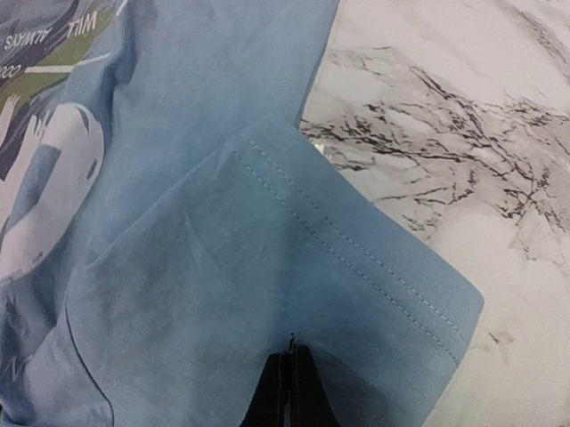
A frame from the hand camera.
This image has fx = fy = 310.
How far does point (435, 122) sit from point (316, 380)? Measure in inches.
4.1 inches.

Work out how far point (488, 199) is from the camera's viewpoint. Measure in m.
0.100 metres.

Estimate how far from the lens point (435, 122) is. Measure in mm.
109 millimetres.

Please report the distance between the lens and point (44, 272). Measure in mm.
109 millimetres.

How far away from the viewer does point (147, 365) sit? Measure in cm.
9.8 centimetres.

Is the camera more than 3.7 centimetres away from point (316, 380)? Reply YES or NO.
YES.

